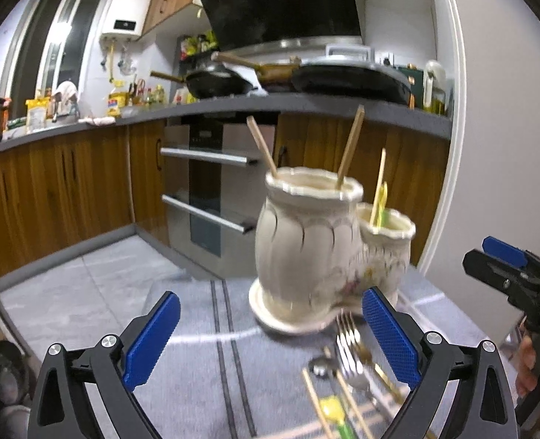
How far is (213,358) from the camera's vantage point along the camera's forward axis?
0.178m

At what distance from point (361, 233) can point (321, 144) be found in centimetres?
38.0

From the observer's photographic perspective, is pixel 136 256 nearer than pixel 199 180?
No

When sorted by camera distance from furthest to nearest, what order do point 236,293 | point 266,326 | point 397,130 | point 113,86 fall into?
point 113,86 → point 397,130 → point 236,293 → point 266,326

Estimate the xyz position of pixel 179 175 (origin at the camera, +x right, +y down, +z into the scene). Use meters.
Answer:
(-0.381, -0.188, 0.891)

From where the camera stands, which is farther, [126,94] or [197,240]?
[126,94]

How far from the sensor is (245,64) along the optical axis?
0.669 metres

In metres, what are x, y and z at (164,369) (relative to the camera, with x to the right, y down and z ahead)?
(-0.096, 0.133, 0.156)

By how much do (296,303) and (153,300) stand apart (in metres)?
0.172

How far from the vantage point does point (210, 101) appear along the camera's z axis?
2.153ft

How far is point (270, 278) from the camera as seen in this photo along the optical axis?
193 millimetres

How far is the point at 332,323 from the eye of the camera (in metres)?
0.234

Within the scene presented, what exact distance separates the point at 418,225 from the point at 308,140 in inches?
13.23

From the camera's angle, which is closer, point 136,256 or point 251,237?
point 251,237

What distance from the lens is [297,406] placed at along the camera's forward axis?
0.456ft

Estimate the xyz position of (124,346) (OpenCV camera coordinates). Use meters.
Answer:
(-0.052, 0.045, 0.059)

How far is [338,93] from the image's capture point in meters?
0.451

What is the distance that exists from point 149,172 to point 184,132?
0.390 m

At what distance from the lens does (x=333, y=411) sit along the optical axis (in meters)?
0.131

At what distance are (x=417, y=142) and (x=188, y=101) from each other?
1459 mm

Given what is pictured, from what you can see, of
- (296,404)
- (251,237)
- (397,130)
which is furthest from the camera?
(251,237)

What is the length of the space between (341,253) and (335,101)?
16.23 inches

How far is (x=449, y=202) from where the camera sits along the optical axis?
0.995 ft
